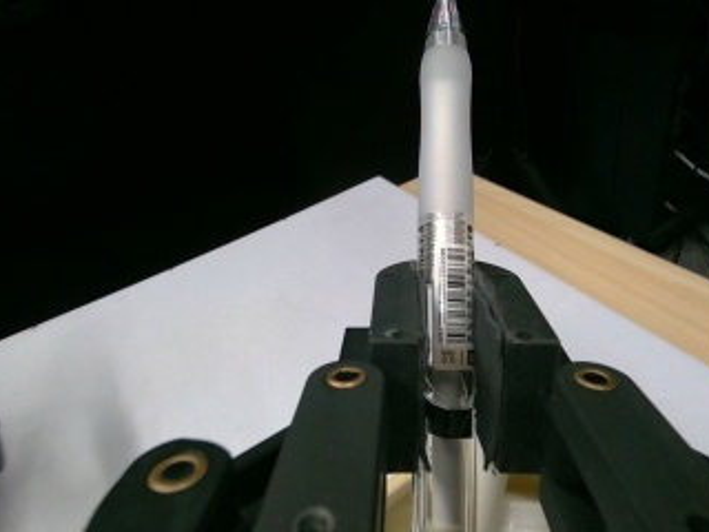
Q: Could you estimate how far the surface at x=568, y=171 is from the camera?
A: approx. 1.345 meters
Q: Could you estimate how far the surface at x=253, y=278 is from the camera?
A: approx. 0.452 meters
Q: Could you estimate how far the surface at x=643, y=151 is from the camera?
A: approx. 1.133 meters
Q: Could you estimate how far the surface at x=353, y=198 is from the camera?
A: approx. 0.531 meters
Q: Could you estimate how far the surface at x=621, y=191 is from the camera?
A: approx. 1.233 meters
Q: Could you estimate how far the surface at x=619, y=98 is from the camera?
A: approx. 1.118 meters
